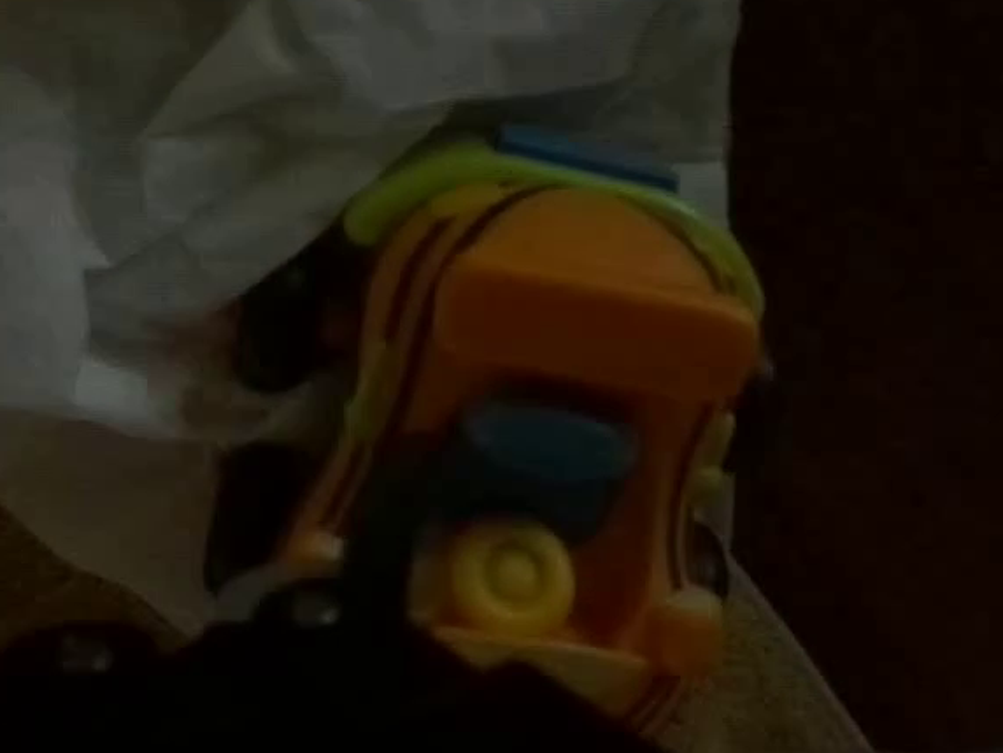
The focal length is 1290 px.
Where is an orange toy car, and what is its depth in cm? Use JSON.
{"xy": [497, 504], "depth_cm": 20.1}
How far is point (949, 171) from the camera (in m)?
0.24
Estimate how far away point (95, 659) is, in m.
0.11
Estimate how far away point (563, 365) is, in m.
0.19
